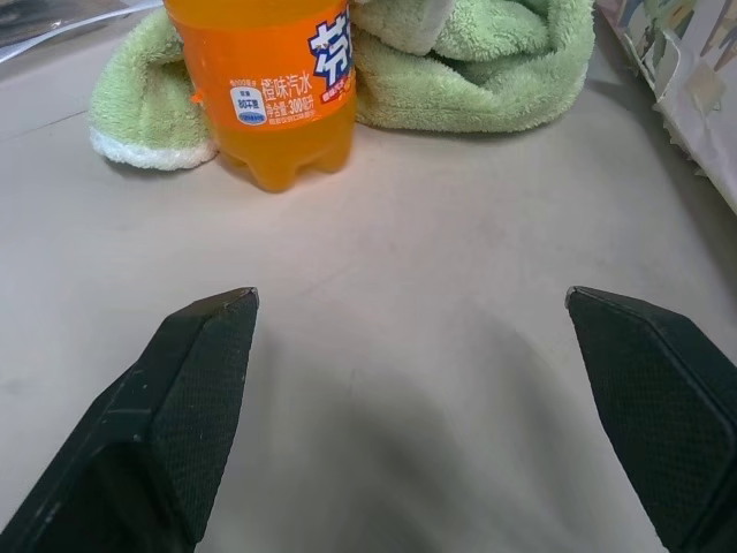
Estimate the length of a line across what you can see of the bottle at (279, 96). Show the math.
Physical size ≈ 5.5 cm
Edges: (195, 96), (354, 96)
Apparent size = 354 − 195 = 159 px
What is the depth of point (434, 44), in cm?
16.8
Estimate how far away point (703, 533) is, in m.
0.062
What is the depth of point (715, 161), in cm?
15.6
